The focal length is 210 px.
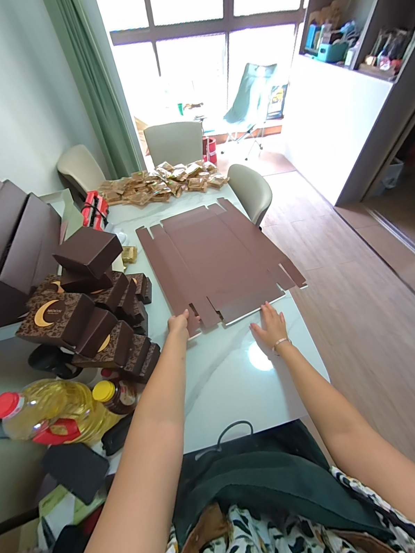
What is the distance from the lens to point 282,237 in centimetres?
189.8

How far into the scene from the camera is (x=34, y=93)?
117.2 cm

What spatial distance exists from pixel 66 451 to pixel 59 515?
0.17 m

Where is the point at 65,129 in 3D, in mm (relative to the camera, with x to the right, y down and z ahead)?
(-1012, -1052, 1470)

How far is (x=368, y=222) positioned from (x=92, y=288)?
233.8cm

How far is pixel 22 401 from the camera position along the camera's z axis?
13.17 inches

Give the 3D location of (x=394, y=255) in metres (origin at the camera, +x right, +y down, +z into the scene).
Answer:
(1.572, -0.177, 1.731)

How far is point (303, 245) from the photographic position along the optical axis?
1.79 metres

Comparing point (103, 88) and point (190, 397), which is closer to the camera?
point (190, 397)

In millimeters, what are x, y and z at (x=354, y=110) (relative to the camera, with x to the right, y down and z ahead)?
(1243, -1405, 1737)

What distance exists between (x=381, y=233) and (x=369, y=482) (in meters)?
2.12

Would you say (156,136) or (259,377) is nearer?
(259,377)

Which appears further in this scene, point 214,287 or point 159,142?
point 159,142

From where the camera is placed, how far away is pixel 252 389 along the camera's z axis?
537 mm

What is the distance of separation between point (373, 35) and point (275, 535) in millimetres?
2632

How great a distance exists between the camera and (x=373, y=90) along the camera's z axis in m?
1.51

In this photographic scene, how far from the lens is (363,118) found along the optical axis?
167.0cm

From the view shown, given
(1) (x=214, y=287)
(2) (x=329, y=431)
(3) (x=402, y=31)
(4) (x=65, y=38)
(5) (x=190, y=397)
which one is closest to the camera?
(2) (x=329, y=431)

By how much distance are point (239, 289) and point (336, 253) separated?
4.585 ft

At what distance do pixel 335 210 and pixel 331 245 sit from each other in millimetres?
515

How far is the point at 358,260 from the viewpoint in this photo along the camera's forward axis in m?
1.64

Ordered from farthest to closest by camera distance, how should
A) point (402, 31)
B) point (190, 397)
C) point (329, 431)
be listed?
point (402, 31) > point (190, 397) > point (329, 431)

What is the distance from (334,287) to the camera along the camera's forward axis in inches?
59.28
